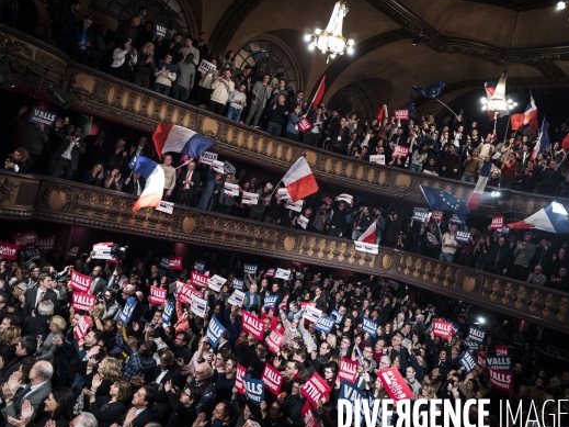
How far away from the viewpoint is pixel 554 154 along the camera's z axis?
15737mm

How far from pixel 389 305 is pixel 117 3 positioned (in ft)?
39.9

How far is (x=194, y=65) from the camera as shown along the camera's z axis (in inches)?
537

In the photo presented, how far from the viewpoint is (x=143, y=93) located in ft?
42.7

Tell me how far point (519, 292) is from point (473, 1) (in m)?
9.50

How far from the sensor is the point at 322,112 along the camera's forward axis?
659 inches

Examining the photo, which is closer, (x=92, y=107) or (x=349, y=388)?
(x=349, y=388)

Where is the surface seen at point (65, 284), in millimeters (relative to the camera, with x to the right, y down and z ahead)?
(-4148, 1349, 9728)

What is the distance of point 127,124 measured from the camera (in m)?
13.0

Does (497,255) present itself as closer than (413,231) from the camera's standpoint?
Yes

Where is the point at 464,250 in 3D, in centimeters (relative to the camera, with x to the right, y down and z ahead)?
(586, 122, 1652)

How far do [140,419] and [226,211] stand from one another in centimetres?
996

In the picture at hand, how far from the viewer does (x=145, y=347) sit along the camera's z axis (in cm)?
654

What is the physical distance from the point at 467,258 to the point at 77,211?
461 inches

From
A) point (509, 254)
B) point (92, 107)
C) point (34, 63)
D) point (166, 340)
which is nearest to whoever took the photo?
point (166, 340)

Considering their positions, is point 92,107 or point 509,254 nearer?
point 92,107

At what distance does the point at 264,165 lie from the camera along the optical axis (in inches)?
630

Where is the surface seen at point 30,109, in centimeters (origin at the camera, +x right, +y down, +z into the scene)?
(-632, -259, 1280)

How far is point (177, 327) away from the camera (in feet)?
29.8

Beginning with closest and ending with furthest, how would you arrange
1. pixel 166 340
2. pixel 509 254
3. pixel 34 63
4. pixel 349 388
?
1. pixel 349 388
2. pixel 166 340
3. pixel 34 63
4. pixel 509 254

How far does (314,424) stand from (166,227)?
8.52 meters

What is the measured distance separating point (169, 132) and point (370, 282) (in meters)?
11.2

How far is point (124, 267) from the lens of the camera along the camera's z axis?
49.5 feet
